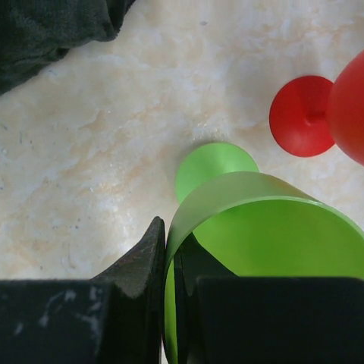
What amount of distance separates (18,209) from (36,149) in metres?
0.06

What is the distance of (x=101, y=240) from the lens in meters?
0.28

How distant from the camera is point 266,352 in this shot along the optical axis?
29mm

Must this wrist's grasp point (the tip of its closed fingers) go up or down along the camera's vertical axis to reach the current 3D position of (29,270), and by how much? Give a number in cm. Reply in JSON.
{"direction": "down", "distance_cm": 6.4}

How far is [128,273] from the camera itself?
8.1 cm

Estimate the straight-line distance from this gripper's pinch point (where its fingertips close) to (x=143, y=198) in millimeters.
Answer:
136

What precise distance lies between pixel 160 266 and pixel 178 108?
8.03 inches

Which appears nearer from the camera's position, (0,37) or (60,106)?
(0,37)

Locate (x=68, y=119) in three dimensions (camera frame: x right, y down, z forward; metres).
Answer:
(-0.101, -0.055, 0.264)

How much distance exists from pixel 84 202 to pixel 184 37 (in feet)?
0.57

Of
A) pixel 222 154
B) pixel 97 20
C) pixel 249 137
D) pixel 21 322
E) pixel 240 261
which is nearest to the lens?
pixel 21 322

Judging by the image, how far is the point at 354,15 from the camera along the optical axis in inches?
10.58

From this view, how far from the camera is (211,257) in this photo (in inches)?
3.73

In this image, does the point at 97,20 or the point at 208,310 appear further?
the point at 97,20

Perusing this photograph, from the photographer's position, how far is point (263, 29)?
26.5 centimetres

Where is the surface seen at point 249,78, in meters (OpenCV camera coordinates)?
(0.061, -0.094, 0.270)

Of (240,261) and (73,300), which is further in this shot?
(240,261)

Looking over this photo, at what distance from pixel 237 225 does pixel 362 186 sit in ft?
0.61

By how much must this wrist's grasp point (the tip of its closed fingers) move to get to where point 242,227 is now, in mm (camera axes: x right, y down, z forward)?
(42, 6, 30)

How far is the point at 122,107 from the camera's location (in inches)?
10.48

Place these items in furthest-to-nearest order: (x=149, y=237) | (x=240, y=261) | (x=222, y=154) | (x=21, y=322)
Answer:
(x=222, y=154) → (x=240, y=261) → (x=149, y=237) → (x=21, y=322)

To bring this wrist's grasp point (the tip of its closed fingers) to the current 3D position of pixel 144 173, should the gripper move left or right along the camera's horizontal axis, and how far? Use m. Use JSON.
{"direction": "left", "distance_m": 0.030}

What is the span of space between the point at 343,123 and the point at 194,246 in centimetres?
11.2

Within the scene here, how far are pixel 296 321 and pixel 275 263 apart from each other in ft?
0.45

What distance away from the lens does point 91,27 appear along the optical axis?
0.648 feet

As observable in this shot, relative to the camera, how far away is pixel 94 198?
27.7 centimetres

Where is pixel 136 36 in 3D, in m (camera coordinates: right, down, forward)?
(-0.039, -0.126, 0.258)
